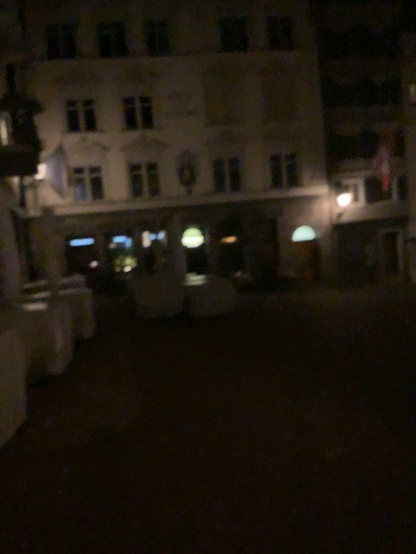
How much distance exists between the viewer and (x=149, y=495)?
298cm

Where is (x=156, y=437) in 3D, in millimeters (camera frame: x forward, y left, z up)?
(3895, 423, -1380)

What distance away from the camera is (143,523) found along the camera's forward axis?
8.77 ft

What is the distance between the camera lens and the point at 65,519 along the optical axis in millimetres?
2734

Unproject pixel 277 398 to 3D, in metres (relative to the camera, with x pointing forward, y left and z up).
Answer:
(4.91, -0.73, -1.33)

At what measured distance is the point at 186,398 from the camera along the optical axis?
16.0 feet

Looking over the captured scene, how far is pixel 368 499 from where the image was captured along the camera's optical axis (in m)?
2.94

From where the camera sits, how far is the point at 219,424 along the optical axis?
165 inches

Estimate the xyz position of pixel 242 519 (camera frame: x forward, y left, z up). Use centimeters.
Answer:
(271, -21, -144)

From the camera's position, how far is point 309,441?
12.6 ft

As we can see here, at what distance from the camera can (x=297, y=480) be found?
317 centimetres

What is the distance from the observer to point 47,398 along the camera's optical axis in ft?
16.2

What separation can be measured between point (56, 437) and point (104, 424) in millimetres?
426

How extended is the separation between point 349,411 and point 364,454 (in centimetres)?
97
